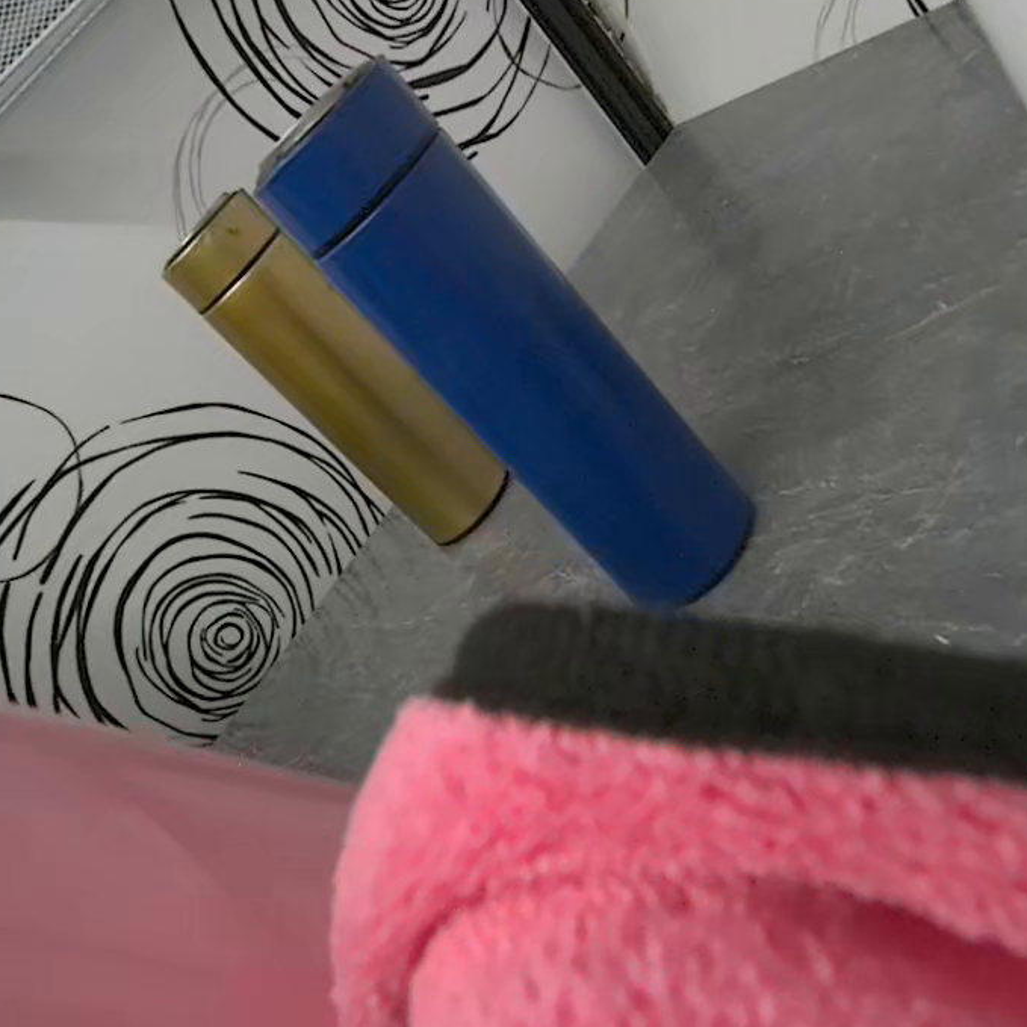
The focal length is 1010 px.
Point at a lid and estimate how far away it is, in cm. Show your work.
Pixel: (368, 130)
Edges: (278, 224), (409, 88)
Size in pixels = √((409 − 278)² + (224 − 88)²) = 189 px
Actual size ≈ 6.1 cm
Depth = focal length × actual size / size in pixels = 1010 × 6.1 / 189 = 32.6 cm
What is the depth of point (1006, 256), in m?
0.414
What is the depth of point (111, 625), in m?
0.720
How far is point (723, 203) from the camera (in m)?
0.677
